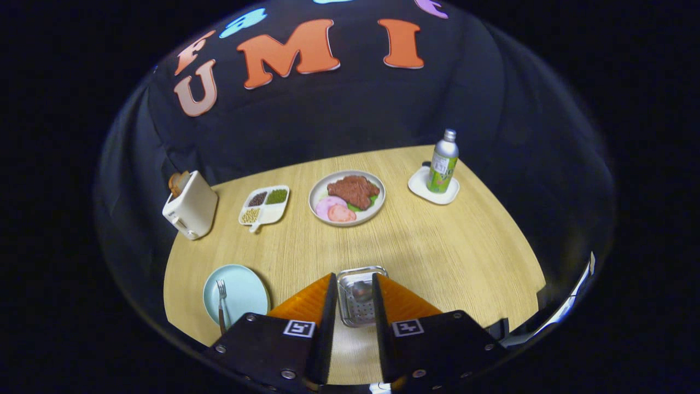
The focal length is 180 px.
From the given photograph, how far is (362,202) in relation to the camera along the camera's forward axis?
46.0 centimetres

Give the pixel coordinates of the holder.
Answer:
(358, 295)

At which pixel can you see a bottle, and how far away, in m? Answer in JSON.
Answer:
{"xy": [443, 162], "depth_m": 0.360}

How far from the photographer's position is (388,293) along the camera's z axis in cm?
11.0

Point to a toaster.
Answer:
[191,207]

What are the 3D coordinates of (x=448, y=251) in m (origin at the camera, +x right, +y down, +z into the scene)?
(0.200, 0.117, 0.335)

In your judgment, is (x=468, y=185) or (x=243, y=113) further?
(x=243, y=113)

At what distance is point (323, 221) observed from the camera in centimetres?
45.3

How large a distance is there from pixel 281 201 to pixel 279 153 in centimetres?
31.1

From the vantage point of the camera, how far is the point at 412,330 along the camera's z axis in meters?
0.060

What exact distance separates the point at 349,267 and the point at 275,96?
0.669 metres

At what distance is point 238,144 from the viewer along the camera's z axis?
624mm

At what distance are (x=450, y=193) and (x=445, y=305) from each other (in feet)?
1.090

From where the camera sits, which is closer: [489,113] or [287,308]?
[287,308]

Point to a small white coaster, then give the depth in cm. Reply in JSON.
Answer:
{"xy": [421, 185], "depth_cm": 48.8}

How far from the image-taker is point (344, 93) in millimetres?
510

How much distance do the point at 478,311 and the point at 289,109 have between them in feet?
2.816

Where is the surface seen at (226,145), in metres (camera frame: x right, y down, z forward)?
(-0.578, -0.305, 0.616)

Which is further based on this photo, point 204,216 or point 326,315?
point 204,216

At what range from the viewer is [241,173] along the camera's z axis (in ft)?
2.484

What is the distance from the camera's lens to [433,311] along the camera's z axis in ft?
0.262

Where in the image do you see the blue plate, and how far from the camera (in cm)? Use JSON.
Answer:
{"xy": [240, 290], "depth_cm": 31.0}
